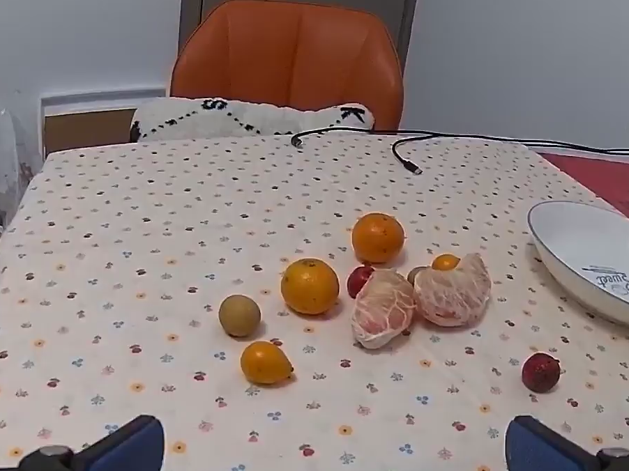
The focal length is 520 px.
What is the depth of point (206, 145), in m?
0.607
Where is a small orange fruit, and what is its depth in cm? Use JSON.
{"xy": [379, 236], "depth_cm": 40.8}
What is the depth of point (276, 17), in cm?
100.0
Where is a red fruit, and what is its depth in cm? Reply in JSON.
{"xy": [542, 368], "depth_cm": 31.8}
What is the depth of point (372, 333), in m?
0.327
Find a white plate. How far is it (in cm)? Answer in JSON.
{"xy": [615, 267], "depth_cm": 48.1}
